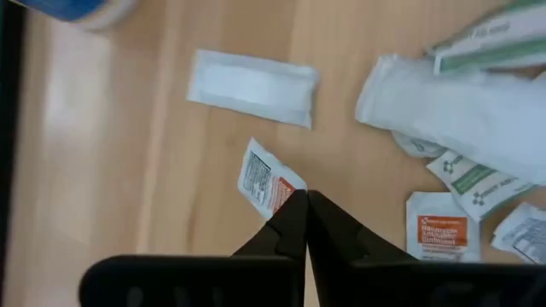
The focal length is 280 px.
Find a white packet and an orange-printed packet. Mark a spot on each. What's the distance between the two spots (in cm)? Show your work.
White packet: pixel (262, 88), depth ≈ 16.7 cm
Orange-printed packet: pixel (270, 182), depth ≈ 16.6 cm
Gap in the image plane ≈ 5.7 cm
Depth gap = 16.7 - 16.6 = 0.1 cm
Distance = √(gap in the image plane² + depth gap²) = √(5.7² + 0.1²) = 5.7 cm
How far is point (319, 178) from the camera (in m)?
0.158
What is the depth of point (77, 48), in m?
0.217
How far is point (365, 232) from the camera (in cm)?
7.1
